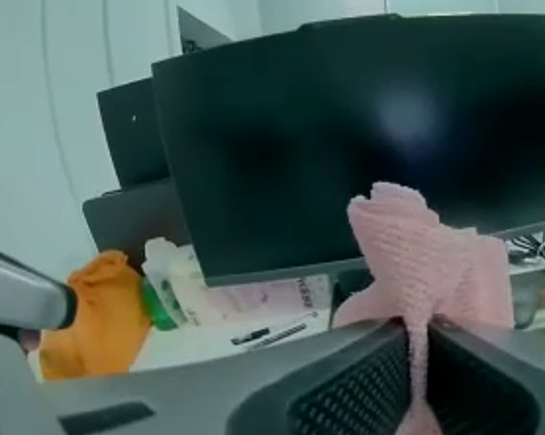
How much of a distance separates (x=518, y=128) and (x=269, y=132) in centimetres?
32.7

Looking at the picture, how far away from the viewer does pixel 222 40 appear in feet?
7.887

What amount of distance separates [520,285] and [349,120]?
1.253 ft

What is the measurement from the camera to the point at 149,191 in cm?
60.5

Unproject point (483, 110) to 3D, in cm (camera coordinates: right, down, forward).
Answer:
(24.9, -13.2, 28.4)

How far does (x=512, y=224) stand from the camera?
1.046ft

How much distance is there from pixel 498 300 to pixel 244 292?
48.3cm

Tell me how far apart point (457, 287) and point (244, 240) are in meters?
0.366

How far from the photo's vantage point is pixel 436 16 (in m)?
0.267

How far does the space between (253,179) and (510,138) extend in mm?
345

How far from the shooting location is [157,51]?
56.06 inches

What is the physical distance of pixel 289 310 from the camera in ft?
1.778

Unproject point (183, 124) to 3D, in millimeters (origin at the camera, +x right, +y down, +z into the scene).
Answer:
(-122, -117, 410)

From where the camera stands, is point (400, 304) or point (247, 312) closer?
point (400, 304)

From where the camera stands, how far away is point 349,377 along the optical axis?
7.5cm

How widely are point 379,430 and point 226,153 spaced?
0.363 metres

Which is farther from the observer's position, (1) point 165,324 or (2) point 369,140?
(1) point 165,324

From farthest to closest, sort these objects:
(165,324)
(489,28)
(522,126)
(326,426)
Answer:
(165,324) → (522,126) → (489,28) → (326,426)

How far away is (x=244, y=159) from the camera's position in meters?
0.401

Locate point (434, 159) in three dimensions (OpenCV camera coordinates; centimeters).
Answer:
(19.5, -7.1, 32.6)

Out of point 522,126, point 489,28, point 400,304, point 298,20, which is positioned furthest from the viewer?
point 298,20

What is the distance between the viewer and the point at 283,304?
540 mm

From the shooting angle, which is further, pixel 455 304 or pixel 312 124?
pixel 312 124
